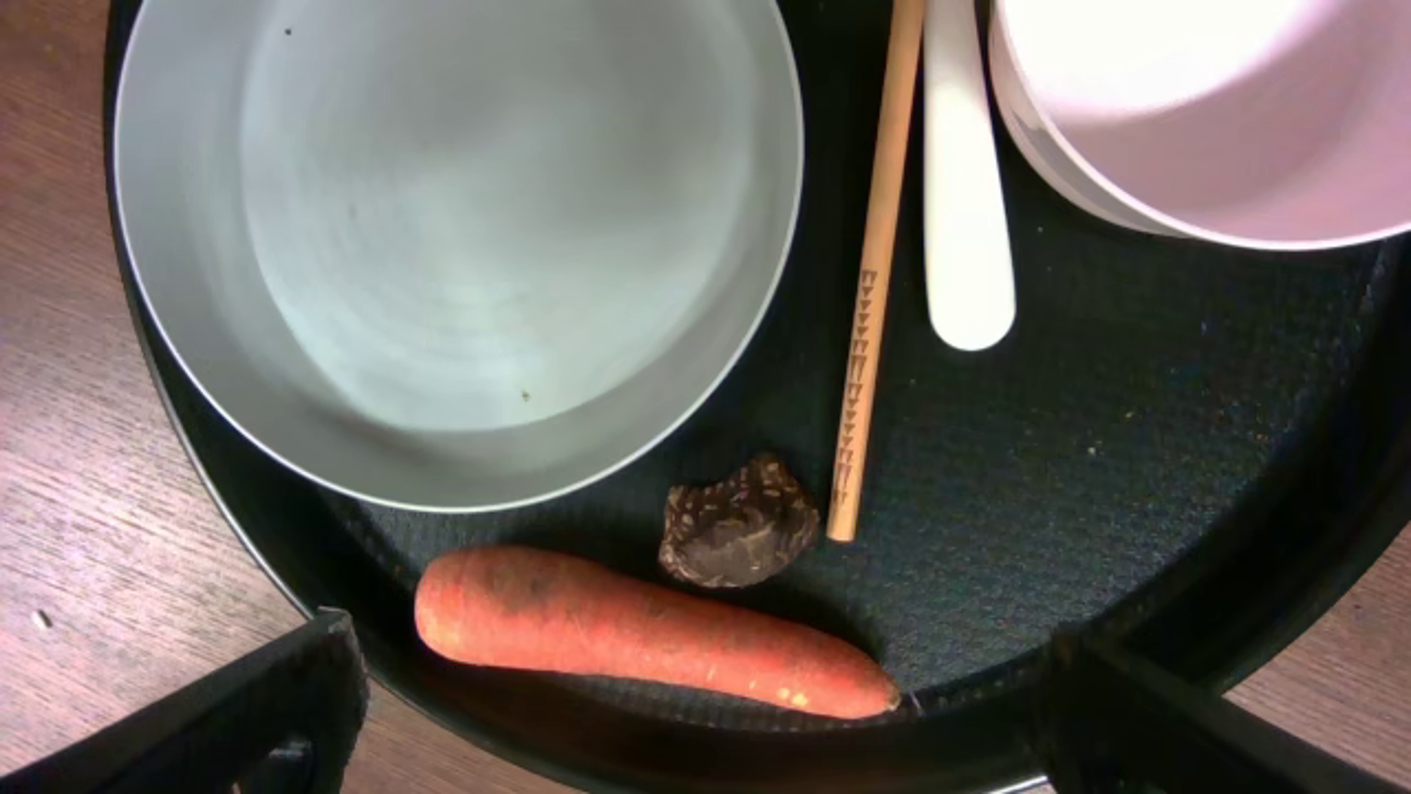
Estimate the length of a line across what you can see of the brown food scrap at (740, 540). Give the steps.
True size ≈ 2.9 cm
Opposite edges: (718, 481), (757, 584)
Size in the image = sqrt((757 - 718)^2 + (584 - 481)^2) = 110 px
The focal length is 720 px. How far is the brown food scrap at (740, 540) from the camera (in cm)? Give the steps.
Depth = focal length * true size / size in the image = 720 * 2.9 / 110 = 19.0 cm
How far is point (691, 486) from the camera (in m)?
0.20
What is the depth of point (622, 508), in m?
0.21
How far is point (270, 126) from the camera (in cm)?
21.3
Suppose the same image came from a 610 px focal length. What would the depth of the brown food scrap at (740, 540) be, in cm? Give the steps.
Depth = focal length * true size / size in the image = 610 * 2.9 / 110 = 16.1 cm
